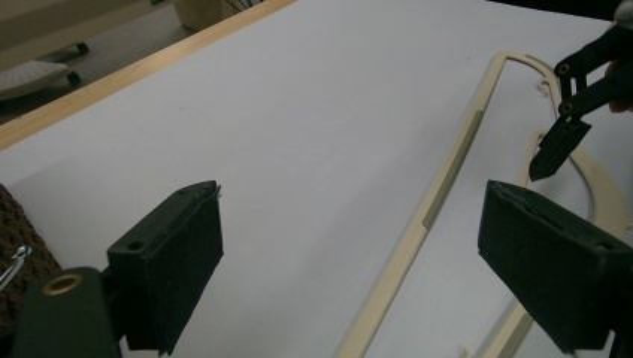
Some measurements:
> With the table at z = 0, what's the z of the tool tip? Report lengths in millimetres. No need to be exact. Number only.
117
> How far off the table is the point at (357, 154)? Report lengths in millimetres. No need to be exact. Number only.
0
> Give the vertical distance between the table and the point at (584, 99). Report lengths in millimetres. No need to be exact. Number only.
87
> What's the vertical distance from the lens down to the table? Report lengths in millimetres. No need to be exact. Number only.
208
